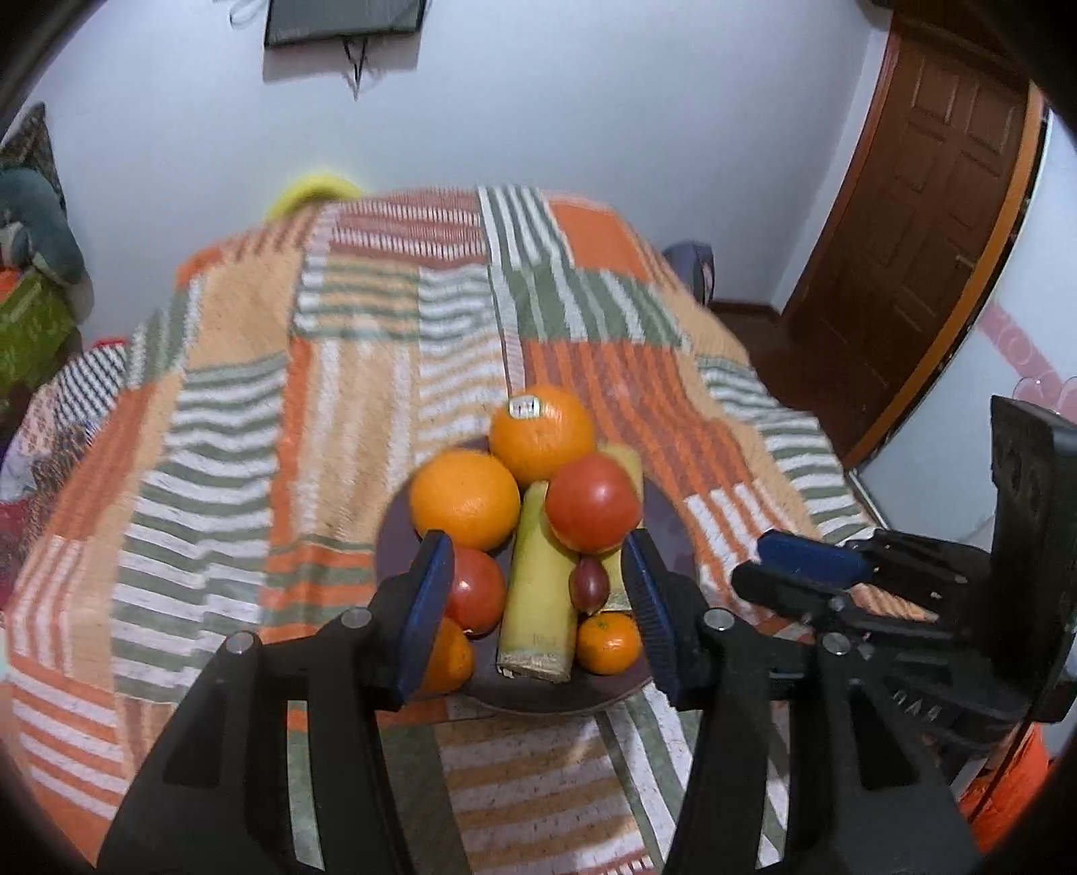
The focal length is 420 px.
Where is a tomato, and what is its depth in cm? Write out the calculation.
Pixel: (592, 503)
Edges: (573, 462), (610, 548)
Apparent size = sqrt((610 - 573)^2 + (548 - 462)^2) = 94 px
Physical size ≈ 4.7 cm
Depth = focal length * physical size / apparent size = 420 * 4.7 / 94 = 21.0 cm
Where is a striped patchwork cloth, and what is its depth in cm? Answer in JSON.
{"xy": [334, 344], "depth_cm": 32.2}
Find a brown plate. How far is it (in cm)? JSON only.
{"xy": [585, 694], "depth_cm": 17.8}
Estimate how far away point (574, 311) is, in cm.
40.1
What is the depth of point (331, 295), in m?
0.33
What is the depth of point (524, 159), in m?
1.03
